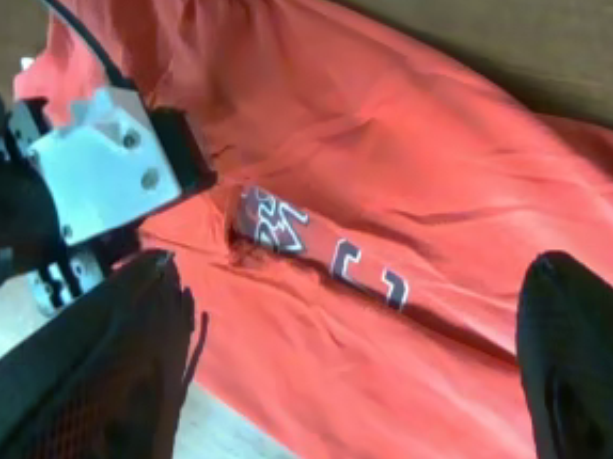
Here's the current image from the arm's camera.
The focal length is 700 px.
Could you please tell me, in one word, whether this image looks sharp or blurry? Blurry
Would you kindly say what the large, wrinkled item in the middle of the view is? A piece of red fabric
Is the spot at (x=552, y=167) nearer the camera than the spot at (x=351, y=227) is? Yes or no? Yes.
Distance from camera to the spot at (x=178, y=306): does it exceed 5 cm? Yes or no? Yes.
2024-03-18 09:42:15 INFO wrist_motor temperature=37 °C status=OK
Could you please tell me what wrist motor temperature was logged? The logged wrist motor temperature was 37 °C.
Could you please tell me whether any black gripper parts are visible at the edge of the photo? Yes, they are visible.
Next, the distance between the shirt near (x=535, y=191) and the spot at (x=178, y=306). Approximately 23.3 cm.
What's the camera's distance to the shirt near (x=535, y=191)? 30.1 cm or so.
